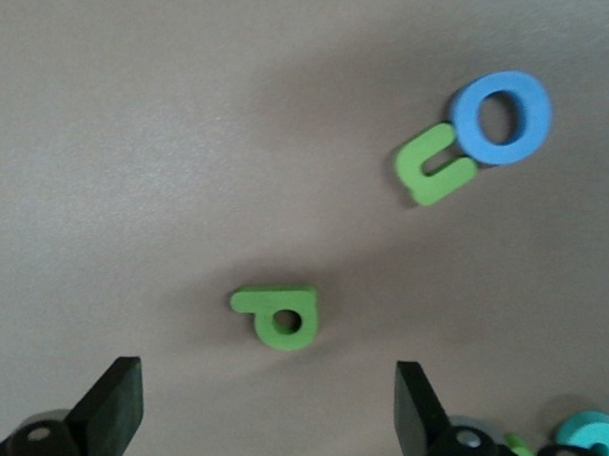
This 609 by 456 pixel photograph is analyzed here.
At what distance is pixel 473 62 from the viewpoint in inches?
6.62

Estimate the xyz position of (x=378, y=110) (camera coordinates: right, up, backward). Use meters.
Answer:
(0.027, 0.043, -0.173)

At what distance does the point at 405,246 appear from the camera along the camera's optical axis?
183mm

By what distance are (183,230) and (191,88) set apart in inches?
2.11

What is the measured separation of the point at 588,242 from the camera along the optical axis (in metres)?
0.180

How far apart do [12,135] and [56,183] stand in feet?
0.079

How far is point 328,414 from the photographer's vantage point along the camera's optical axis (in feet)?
0.652

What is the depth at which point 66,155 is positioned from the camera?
0.180 m

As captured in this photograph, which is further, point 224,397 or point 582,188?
point 224,397

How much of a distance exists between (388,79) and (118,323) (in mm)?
141

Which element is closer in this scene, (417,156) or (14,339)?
(417,156)

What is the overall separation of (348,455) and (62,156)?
0.543 feet

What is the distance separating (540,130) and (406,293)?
0.076 metres

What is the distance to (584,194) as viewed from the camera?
17.7cm

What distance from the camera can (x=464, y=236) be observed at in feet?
0.595

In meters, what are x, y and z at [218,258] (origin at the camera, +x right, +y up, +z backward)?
(-0.033, -0.012, -0.186)

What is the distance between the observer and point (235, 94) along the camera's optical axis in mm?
173

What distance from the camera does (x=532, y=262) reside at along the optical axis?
0.183 meters

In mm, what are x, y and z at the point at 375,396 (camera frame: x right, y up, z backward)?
(29, -68, -196)

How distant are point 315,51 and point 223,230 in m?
0.075
